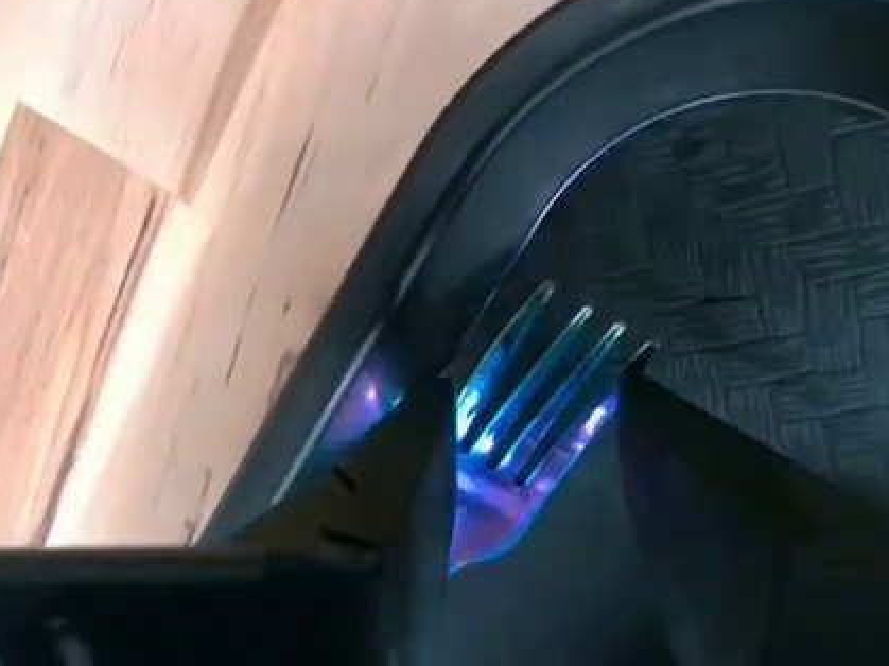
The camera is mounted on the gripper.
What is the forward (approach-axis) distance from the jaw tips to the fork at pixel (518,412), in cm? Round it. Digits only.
2
